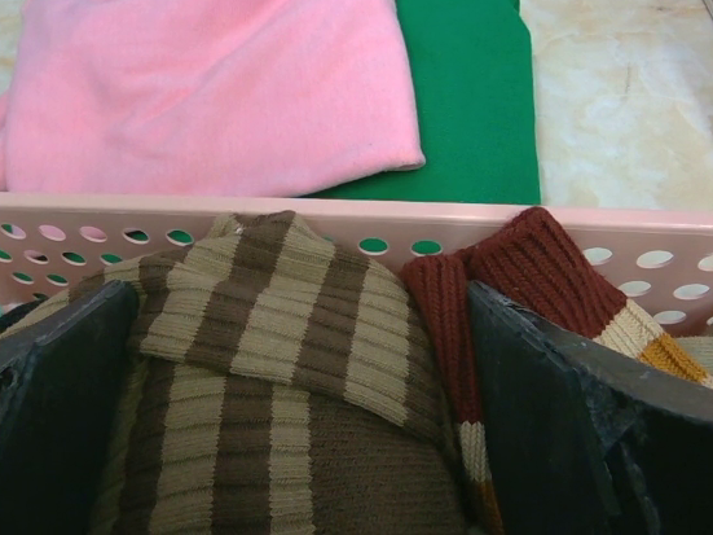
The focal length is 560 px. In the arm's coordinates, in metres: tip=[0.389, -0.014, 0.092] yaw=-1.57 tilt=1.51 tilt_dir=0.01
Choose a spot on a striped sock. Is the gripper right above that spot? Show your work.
Striped sock: at (280, 354)
Where the gripper would land: (292, 296)
Offset right in the picture ≈ 0.000 m
Offset up in the picture ≈ -0.025 m
Picture right, in the arm's axes = (cos(yaw), sin(yaw)) = (cos(-1.57), sin(-1.57)) = (0.001, -1.000)
Picture up, in the arm's axes = (-sin(yaw), cos(yaw)) = (1.000, 0.001)
Move = offset right · picture right + offset up · picture up = 0.000 · (0.001, -1.000) + (-0.025) · (1.000, 0.001) = (-0.025, 0.000) m
Goal = tip + move = (0.389, -0.014) + (-0.025, 0.000) = (0.364, -0.014) m
Distance to move = √((-0.025)² + 0.000²) = 0.025 m
Lined up (within 0.02 m)? 0.025 ≥ 0.02, so no
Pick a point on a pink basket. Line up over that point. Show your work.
Pink basket: at (472, 228)
Where the gripper would land: (292, 296)
Offset right in the picture ≈ 0.048 m
Offset up in the picture ≈ 0.013 m
Picture right, in the arm's axes = (cos(yaw), sin(yaw)) = (cos(-1.57), sin(-1.57)) = (0.001, -1.000)
Picture up, in the arm's axes = (-sin(yaw), cos(yaw)) = (1.000, 0.001)
Move = offset right · picture right + offset up · picture up = 0.048 · (0.001, -1.000) + 0.013 · (1.000, 0.001) = (0.013, -0.048) m
Goal = tip + move = (0.389, -0.014) + (0.013, -0.048) = (0.402, -0.062) m
Distance to move = √(0.013² + (-0.048)²) = 0.050 m
Lined up before moving (within 0.02 m)? 0.050 ≥ 0.02, so no
